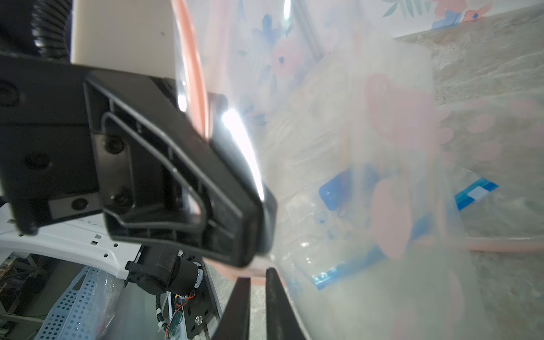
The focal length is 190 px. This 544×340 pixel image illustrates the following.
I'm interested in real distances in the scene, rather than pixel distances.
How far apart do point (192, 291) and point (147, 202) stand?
0.406m

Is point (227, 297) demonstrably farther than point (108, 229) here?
Yes

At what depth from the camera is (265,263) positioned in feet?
0.962

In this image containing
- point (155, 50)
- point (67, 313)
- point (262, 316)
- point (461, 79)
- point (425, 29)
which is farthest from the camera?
point (67, 313)

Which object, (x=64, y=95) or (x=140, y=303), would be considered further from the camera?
(x=140, y=303)

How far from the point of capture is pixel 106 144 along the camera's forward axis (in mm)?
77

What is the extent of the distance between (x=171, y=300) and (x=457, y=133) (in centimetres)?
62.5

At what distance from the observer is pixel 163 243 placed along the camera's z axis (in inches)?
2.72

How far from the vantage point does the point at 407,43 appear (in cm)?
45.1

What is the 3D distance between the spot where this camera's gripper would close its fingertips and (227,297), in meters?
0.323

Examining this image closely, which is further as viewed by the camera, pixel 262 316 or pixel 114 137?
pixel 262 316

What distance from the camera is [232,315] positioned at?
0.214ft

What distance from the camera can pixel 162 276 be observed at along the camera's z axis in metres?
0.353

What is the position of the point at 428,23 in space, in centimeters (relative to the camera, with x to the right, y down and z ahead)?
(40.6, -32.7, 45.7)

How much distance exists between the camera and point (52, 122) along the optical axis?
7.2 cm

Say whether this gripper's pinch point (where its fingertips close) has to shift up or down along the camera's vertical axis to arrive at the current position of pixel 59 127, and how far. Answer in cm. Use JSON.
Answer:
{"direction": "up", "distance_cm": 6.7}

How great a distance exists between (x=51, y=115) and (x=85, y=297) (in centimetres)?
72.3

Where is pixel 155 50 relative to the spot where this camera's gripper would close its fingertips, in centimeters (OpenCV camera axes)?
(-5.5, -10.9, 0.5)

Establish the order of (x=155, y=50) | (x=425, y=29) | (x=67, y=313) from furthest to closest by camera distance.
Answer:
(x=67, y=313) > (x=425, y=29) > (x=155, y=50)

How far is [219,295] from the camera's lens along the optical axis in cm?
37.6

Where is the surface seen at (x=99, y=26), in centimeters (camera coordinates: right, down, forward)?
(-7.3, -6.1, 8.6)

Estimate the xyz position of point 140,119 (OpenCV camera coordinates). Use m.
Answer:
(-0.037, -0.015, 0.060)

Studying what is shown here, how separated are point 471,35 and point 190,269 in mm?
709

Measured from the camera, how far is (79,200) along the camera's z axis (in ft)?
0.294

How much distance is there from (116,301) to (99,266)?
37.9 cm

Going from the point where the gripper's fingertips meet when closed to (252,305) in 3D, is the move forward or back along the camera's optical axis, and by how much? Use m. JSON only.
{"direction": "forward", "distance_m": 0.226}

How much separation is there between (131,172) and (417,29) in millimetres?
685
